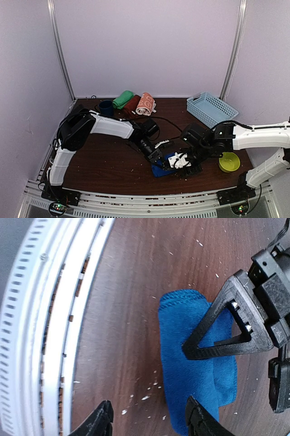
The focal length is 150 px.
Q: fingertips to the towel at pixel [190, 368] under 12 cm?
A: Yes
